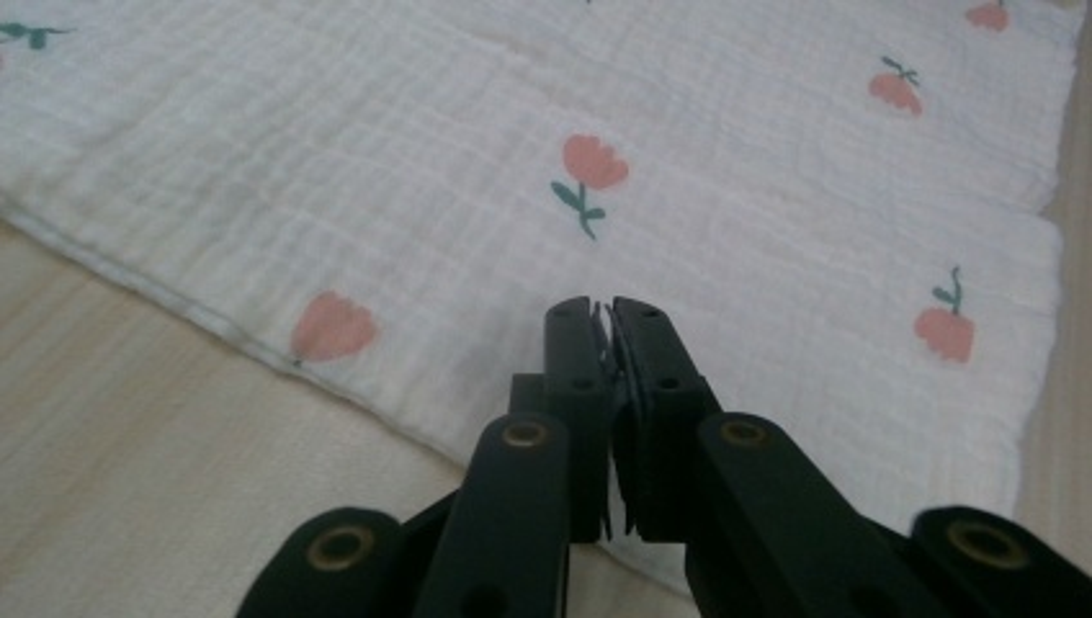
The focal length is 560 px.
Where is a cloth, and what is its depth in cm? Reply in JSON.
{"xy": [722, 166], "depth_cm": 15.1}
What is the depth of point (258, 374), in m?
0.104
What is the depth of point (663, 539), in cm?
7.9
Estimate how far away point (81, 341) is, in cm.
10.0
